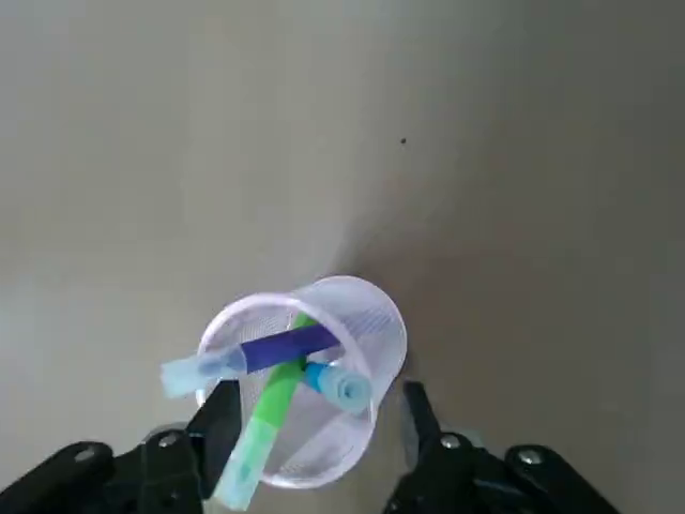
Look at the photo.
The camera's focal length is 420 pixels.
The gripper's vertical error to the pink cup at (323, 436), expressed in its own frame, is 4.3 centimeters down.
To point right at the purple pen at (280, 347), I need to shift 2.4 centimeters to the left and 0.1 centimeters up.
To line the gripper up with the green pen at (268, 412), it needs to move 2.9 centimeters to the left.
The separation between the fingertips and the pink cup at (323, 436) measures 6.3 centimeters.
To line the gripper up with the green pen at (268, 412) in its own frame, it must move 2.6 centimeters down.
